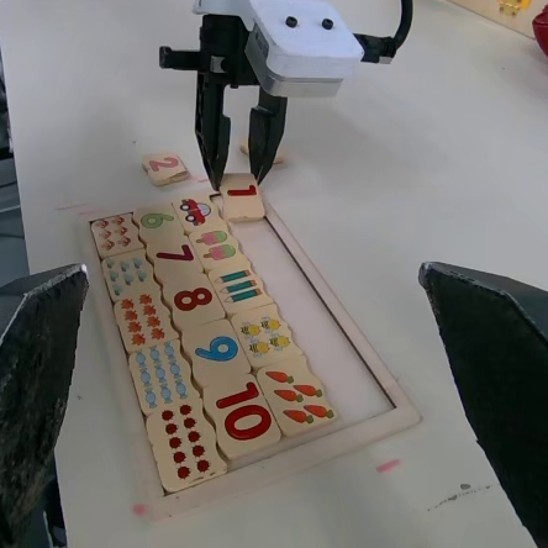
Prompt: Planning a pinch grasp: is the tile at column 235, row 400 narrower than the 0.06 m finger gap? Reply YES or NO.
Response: YES

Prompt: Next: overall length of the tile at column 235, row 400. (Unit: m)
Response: about 0.035 m

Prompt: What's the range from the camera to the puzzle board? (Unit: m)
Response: about 0.225 m

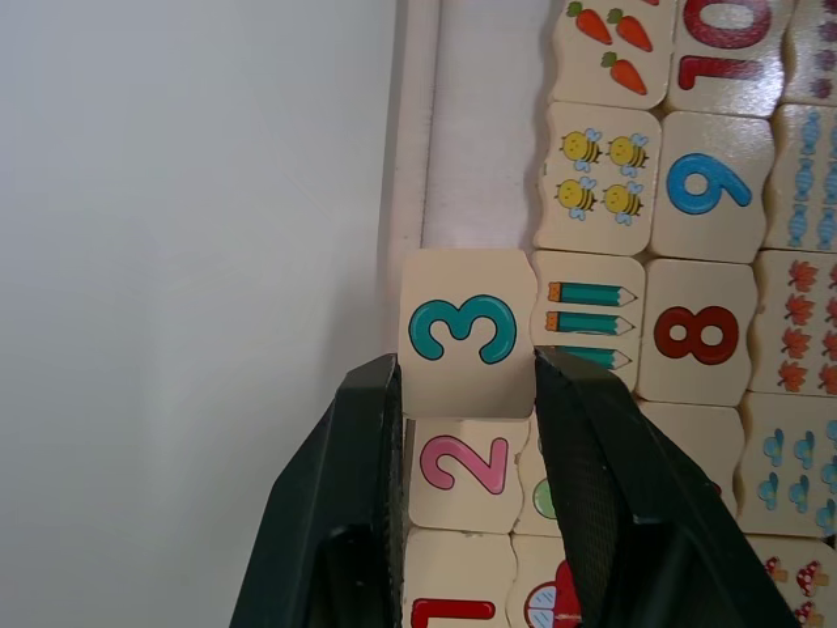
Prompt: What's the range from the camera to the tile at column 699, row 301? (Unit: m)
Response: about 0.126 m

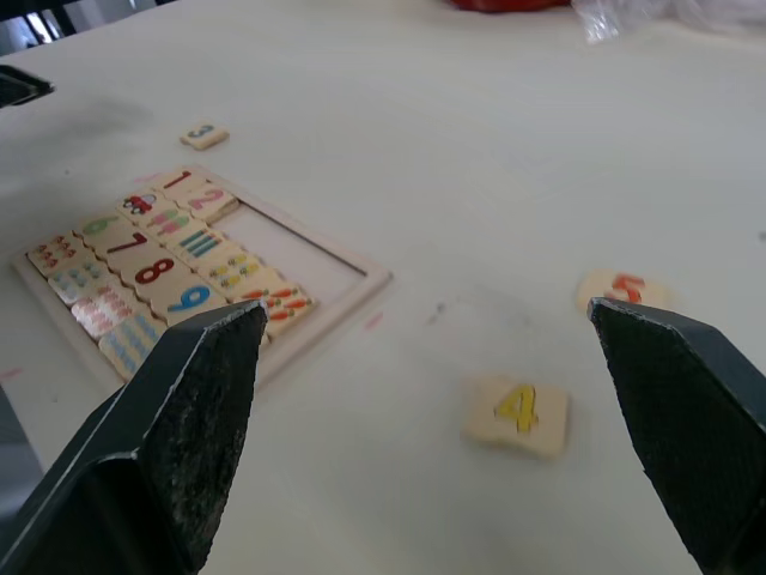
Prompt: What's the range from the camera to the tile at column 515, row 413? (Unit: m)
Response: about 0.170 m

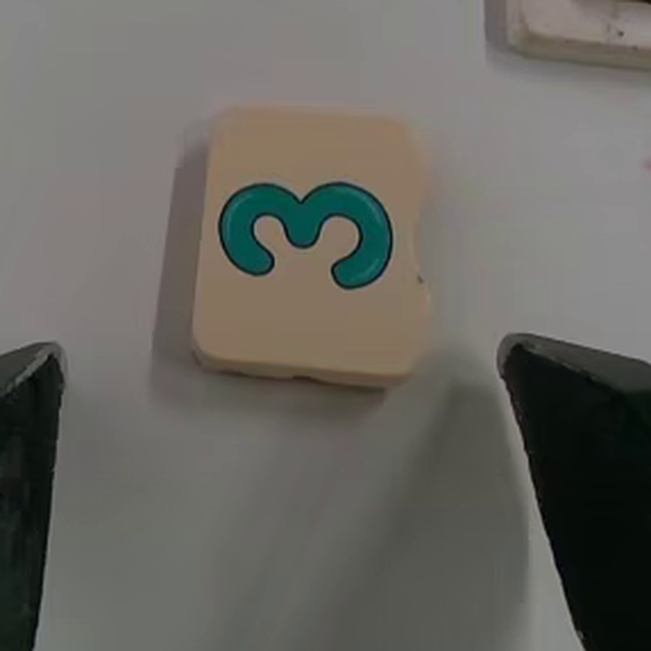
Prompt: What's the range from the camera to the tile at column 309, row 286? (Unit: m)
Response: about 0.106 m

